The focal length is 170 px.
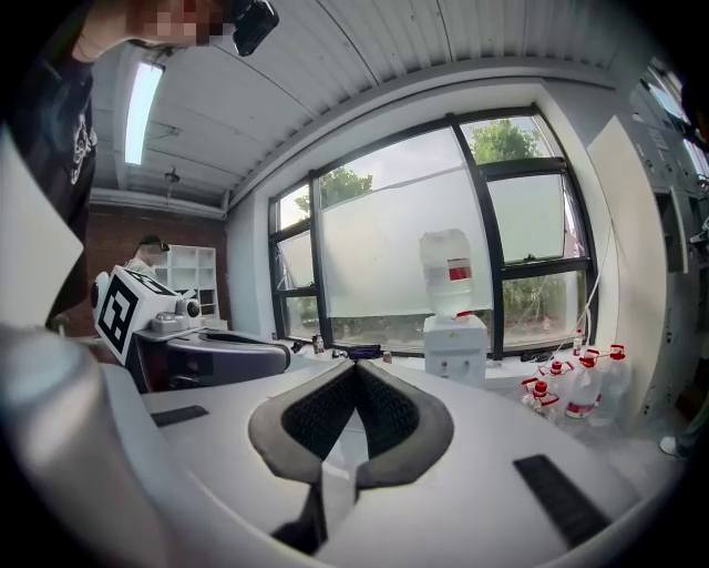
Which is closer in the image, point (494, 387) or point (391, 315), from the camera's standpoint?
point (494, 387)

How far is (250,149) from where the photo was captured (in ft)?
5.369

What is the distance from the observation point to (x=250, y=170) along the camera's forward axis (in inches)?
80.26

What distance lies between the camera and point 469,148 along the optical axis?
1.069 metres

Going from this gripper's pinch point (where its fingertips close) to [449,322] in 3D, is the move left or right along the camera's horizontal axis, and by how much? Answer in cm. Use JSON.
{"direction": "right", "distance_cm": 49.1}

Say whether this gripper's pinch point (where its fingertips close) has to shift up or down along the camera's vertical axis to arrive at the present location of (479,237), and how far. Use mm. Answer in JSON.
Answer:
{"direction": "up", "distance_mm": 386}

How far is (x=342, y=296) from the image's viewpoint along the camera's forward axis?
1849 mm

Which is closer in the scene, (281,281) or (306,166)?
(306,166)

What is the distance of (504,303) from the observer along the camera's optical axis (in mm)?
1097

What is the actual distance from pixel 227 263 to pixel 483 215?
12.438 feet

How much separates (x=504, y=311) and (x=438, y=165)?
4.595 ft

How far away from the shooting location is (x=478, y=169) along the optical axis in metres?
1.061

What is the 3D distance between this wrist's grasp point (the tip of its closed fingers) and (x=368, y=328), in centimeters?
168.0

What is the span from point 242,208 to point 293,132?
156.0 centimetres

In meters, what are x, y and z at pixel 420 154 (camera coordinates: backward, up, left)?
(-1.363, 1.212, -0.626)

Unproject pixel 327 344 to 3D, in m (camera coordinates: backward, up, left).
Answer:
(-1.873, -0.764, 0.336)

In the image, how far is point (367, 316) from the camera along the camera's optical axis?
1.713m

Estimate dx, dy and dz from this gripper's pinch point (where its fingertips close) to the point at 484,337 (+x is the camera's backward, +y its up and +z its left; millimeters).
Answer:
(-540, -220, -604)

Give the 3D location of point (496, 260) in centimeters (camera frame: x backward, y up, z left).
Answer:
(-104.1, 14.2, -105.4)

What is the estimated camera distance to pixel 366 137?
1469mm

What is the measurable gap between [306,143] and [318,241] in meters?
1.159

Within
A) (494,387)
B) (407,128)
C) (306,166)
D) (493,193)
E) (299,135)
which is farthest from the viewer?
(306,166)

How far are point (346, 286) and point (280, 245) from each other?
4.298 ft

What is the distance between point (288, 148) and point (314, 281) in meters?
1.640

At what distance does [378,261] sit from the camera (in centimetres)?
162.5

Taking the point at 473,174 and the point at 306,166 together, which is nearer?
the point at 473,174

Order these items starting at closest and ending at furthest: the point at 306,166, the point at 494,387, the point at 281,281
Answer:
the point at 494,387, the point at 306,166, the point at 281,281
